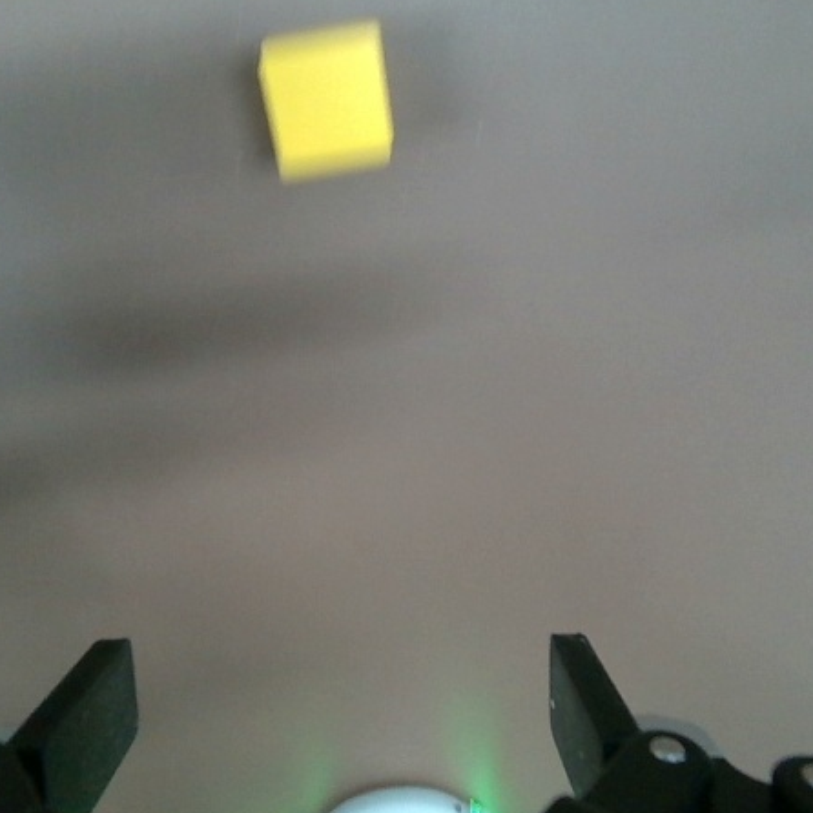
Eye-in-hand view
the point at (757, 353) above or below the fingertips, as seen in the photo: Above.
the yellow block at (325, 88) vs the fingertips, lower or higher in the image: Higher.
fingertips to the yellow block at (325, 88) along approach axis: 0.177 metres.
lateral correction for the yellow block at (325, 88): Left.
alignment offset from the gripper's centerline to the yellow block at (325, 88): Left by 0.016 metres / up by 0.178 metres.
